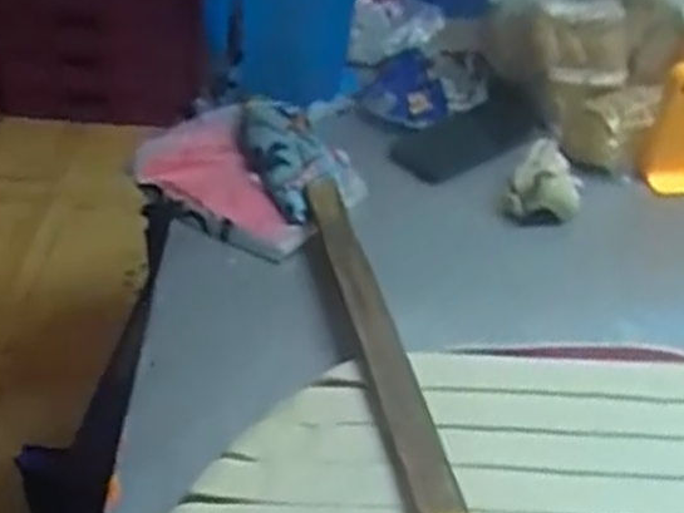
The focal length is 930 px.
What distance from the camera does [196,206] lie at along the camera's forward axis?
3.034 ft

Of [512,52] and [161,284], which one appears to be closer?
[161,284]

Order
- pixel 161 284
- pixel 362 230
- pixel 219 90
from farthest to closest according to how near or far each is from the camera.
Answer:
pixel 219 90
pixel 362 230
pixel 161 284

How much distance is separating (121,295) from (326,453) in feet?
4.39

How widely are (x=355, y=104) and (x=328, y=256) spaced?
1.062 ft

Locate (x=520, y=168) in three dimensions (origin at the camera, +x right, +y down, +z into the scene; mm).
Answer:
(188, -94, 996)

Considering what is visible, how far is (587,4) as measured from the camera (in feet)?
3.44

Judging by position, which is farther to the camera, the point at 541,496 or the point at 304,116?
the point at 304,116

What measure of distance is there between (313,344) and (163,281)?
0.583ft

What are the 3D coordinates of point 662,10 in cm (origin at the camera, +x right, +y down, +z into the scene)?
(35.7, -27.5, 105.4)

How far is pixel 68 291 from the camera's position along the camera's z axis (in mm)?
2027

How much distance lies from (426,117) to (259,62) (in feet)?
0.69

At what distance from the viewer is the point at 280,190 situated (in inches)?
37.13

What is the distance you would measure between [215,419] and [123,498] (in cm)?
9.5

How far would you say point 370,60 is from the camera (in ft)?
3.95

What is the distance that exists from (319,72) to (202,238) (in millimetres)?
349

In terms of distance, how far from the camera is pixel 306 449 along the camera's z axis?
71.3 cm

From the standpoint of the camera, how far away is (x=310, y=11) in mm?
1095

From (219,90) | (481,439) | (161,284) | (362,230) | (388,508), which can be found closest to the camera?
(388,508)

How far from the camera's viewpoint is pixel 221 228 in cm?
91.7

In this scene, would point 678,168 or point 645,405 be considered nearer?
point 645,405

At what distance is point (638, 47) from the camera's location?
1.09 m

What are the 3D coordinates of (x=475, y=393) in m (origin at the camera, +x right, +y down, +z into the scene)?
(0.110, 0.113, 0.786)
